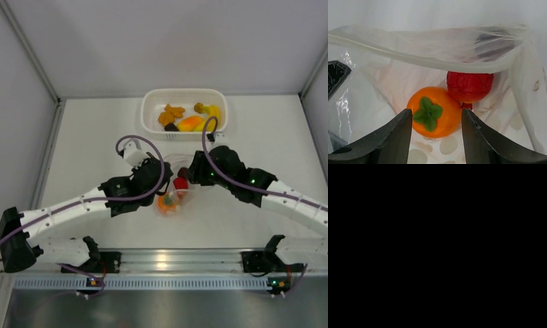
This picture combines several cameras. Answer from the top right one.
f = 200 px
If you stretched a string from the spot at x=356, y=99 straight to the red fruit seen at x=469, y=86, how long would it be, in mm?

297 mm

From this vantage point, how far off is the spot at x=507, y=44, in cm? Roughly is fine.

29 cm

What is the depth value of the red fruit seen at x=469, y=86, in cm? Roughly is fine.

26 cm

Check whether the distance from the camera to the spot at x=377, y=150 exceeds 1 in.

Yes

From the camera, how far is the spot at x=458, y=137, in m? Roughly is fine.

0.33 m

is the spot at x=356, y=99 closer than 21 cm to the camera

No

